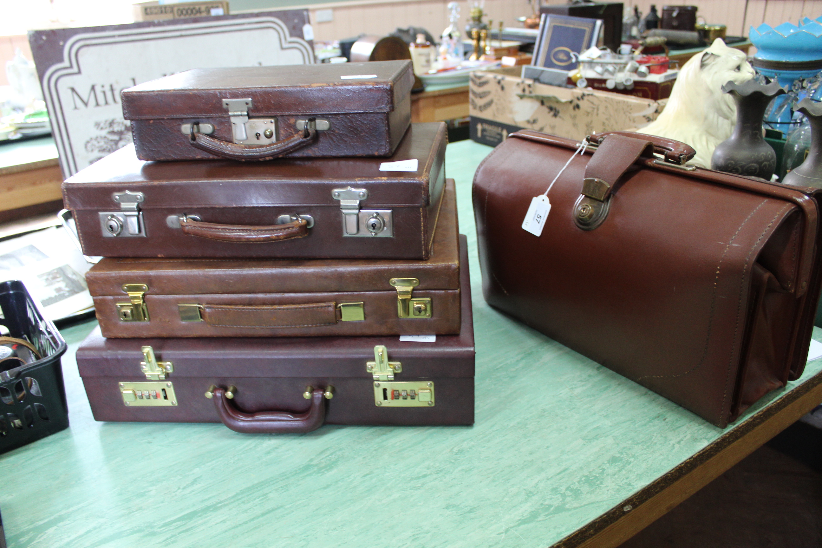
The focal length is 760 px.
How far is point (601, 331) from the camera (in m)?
0.994
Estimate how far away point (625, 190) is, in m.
0.947
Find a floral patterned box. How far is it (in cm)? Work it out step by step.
Pixel: (549, 108)
Endpoints: (470, 105), (657, 113)
Apparent size = sqrt((657 - 470)^2 + (113 - 105)^2) = 187 px
Physical size ≈ 41.0 cm
Distance from the camera = focal length * physical size / apparent size = 760 * 41.0 / 187 = 166.6 cm
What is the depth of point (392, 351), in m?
0.928
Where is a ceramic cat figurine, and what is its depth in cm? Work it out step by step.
Pixel: (703, 100)
Endpoints: (683, 141), (729, 48)
Apparent size = sqrt((729 - 683)^2 + (141 - 48)^2) = 104 px
Physical size ≈ 17.1 cm
Distance from the camera = focal length * physical size / apparent size = 760 * 17.1 / 104 = 125.0 cm
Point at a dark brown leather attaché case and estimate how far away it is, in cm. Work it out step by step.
Pixel: (284, 378)
Endpoints: (84, 381), (472, 378)
Apparent size = sqrt((472 - 84)^2 + (381 - 378)^2) = 388 px
Physical size ≈ 48.7 cm
Distance from the camera = focal length * physical size / apparent size = 760 * 48.7 / 388 = 95.4 cm
